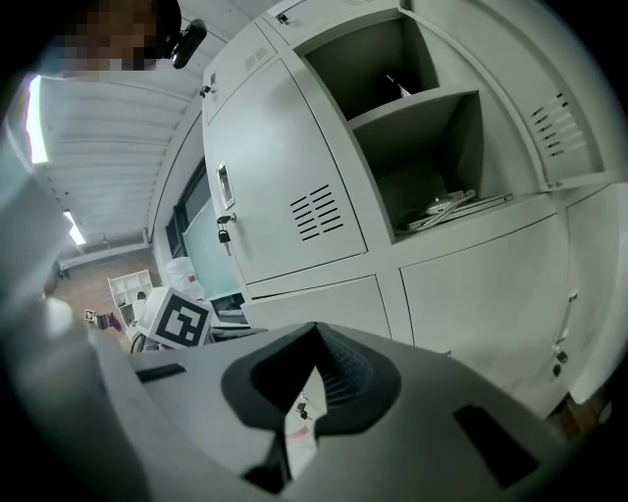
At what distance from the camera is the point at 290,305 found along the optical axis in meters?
0.254

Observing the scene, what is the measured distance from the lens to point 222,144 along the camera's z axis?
26.2cm

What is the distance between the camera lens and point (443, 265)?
14.3cm

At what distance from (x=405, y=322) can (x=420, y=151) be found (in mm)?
494

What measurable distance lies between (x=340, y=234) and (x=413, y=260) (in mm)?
97

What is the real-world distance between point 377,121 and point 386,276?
0.248 metres

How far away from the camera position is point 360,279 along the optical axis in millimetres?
191

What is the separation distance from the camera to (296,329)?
0.097 metres

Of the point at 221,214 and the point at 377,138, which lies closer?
the point at 377,138

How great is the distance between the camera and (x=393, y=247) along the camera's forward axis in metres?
0.166

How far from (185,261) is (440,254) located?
5.717 ft

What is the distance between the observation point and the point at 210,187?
0.302 meters

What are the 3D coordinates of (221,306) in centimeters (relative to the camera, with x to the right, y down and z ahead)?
(-156.6, 91.3, 208.8)

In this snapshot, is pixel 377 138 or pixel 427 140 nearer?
pixel 377 138

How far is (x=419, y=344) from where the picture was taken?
0.170 metres

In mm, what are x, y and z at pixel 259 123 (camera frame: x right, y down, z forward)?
(-105, -233, 211)

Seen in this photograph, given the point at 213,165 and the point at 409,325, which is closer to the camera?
the point at 409,325
